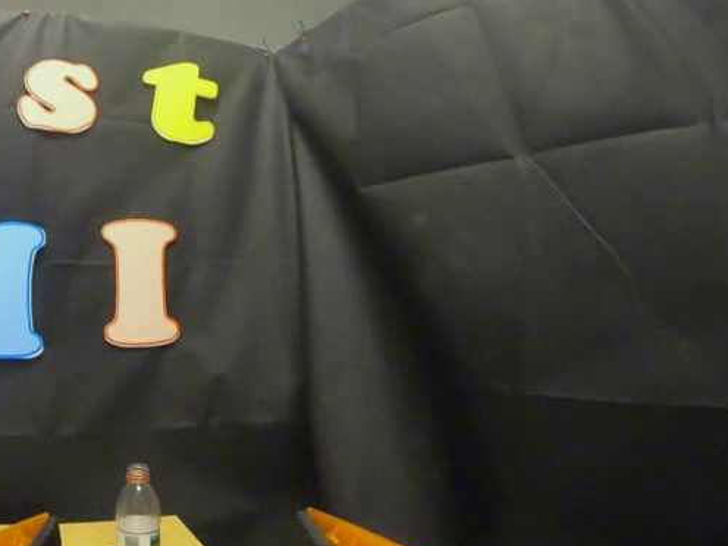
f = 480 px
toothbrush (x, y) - not in this picture
